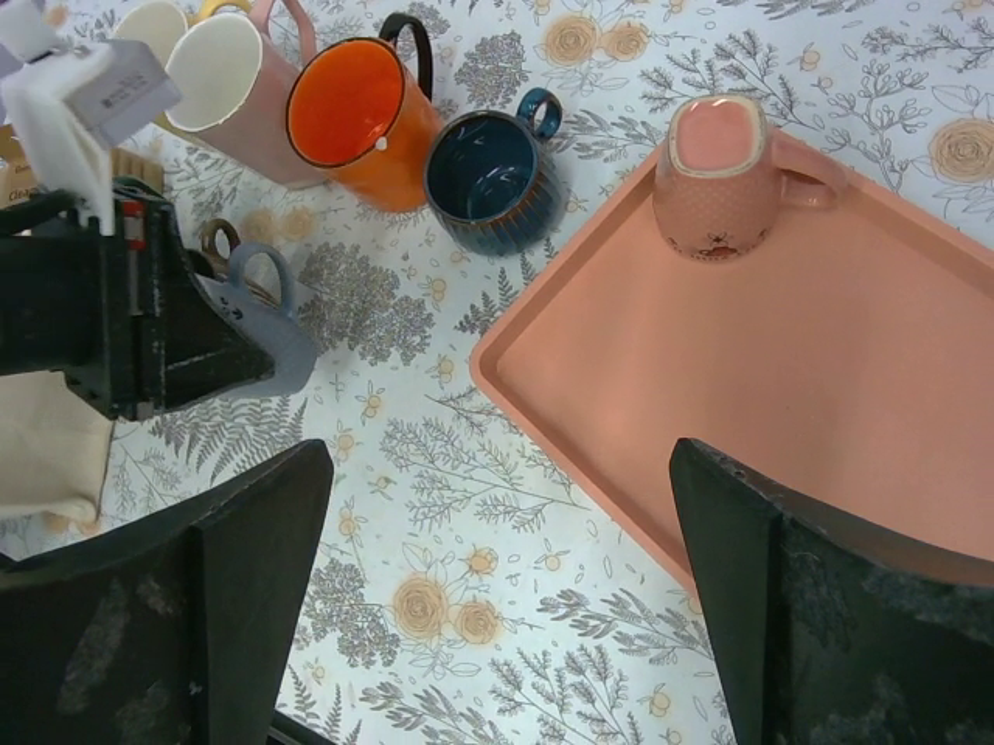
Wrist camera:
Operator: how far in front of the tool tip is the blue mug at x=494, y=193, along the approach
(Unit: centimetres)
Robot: about 29.6cm
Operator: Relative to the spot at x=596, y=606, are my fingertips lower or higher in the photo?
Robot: higher
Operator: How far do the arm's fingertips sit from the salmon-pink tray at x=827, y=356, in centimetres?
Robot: about 26.3cm
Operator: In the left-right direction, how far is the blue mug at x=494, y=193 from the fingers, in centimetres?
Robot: left: 0.3cm
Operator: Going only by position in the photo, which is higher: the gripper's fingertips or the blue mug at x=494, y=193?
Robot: the blue mug at x=494, y=193
